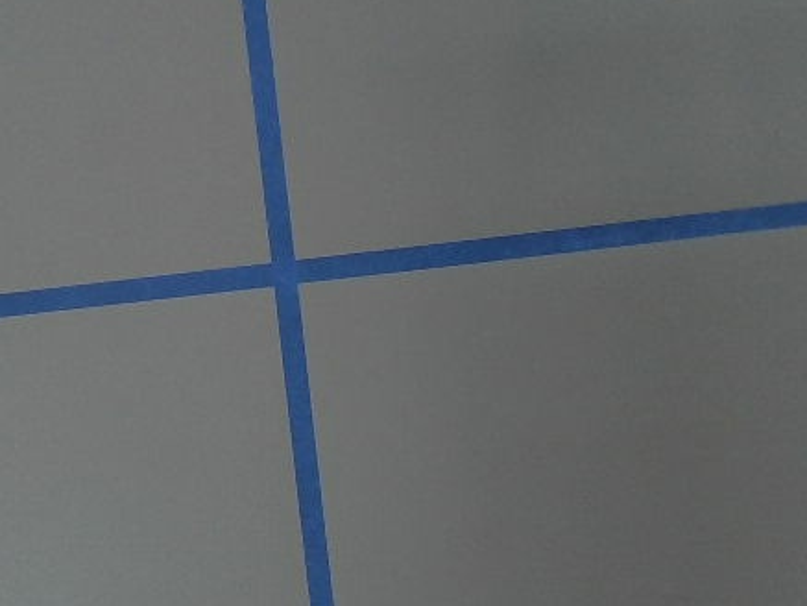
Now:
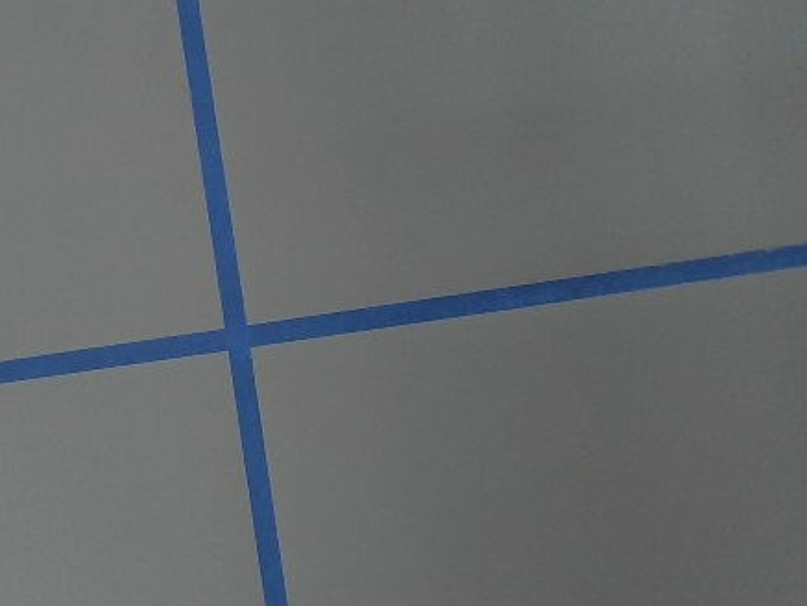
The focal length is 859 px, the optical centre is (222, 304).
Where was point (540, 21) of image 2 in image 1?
out of view
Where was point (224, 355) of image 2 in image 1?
[269, 291]
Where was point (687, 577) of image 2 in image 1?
[748, 538]
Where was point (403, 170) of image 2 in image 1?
[470, 98]
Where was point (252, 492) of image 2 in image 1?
[294, 435]
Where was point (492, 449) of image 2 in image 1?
[550, 399]
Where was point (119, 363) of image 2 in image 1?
[157, 295]
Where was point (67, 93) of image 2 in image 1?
[110, 2]
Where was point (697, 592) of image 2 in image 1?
[757, 554]
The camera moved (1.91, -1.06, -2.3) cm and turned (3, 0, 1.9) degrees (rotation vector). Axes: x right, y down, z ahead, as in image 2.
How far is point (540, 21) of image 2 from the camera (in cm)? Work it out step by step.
In image 1: out of view, so can't triangulate
Depth ≈ 37.8 cm
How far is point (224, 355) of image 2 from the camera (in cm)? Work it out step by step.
In image 1: (269, 291)
Lens distortion: small
With the camera's turn undone = (269, 291) rotated by (-3, 0, -1.9) degrees = (269, 334)
Parallax in x = 269 - 224 = 45 px
Pixels from centre = 269 - 222 = 47 px
Depth = (focal length · move right - pixels from centre · move ahead) / parallax = (859 · 1.91 - 47 · (-2.3)) / 45 = (1640.69 - (-108.1)) / 45 = 1748.79 / 45 = 38.9 cm
